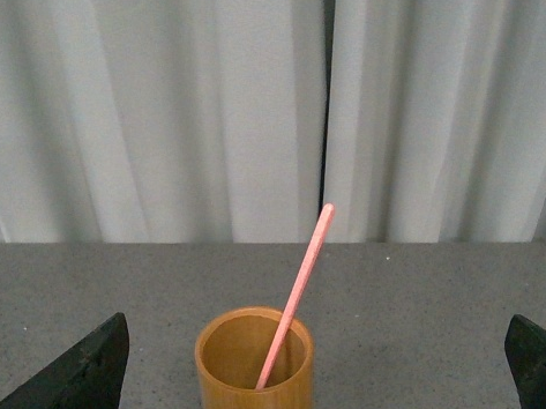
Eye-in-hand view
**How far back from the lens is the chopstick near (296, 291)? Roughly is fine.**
32 centimeters

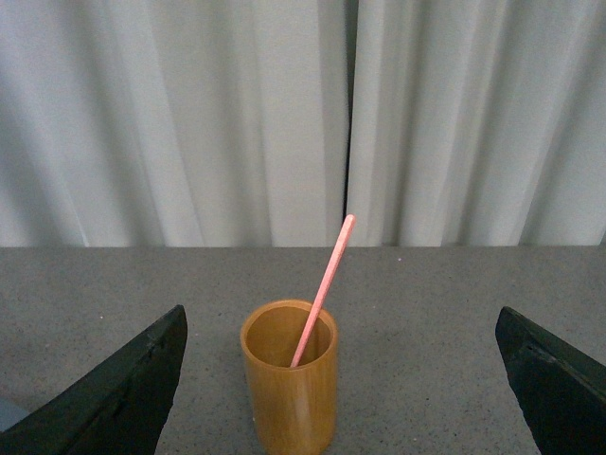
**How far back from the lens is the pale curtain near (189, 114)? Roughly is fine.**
55 centimeters

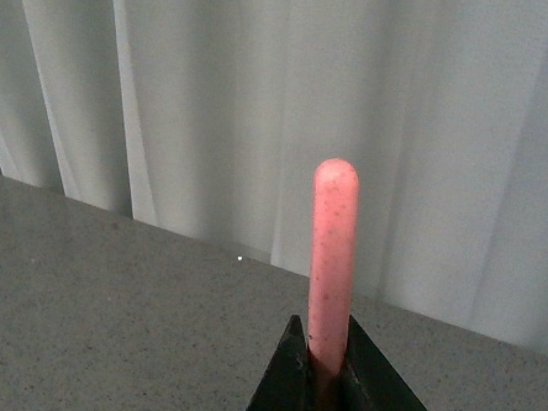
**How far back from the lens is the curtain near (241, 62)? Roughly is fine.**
51 centimeters

